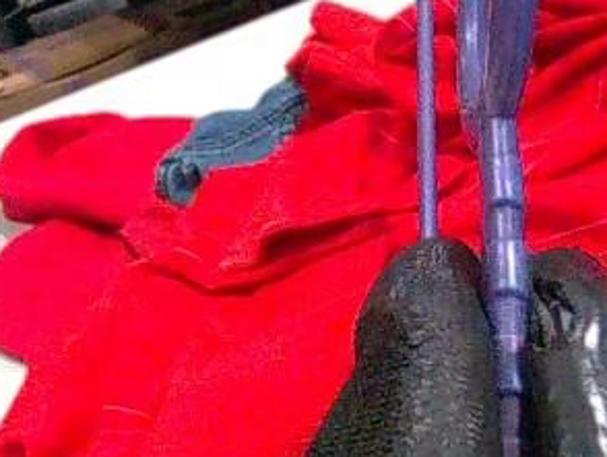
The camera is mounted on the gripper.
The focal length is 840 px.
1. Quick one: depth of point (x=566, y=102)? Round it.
25 cm
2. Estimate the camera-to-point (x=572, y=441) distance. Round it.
6 cm
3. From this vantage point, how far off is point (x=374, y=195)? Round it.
26 cm
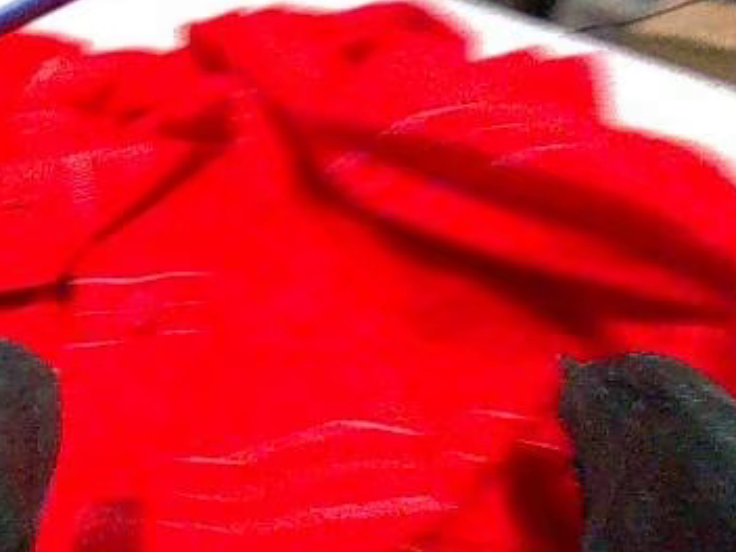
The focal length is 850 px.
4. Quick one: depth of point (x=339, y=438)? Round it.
13 cm
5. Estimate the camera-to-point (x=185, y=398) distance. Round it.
15 cm
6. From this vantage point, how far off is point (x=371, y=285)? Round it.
18 cm
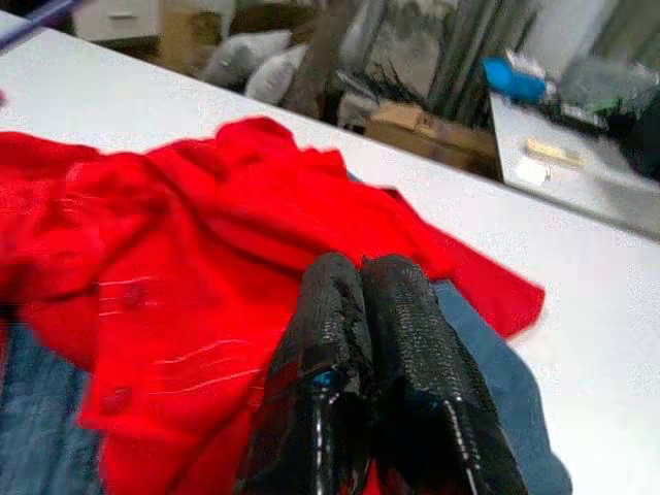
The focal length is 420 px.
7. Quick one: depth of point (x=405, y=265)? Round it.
8 cm
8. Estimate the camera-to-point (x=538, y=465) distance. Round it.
23 cm
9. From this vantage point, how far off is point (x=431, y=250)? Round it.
35 cm
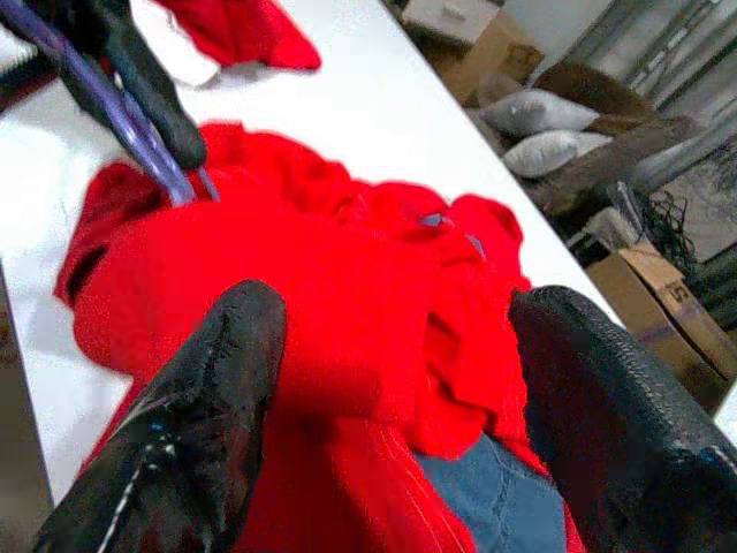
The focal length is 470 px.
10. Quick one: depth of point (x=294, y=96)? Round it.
58 cm
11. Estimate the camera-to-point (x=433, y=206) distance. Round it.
56 cm
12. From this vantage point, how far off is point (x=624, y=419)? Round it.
6 cm
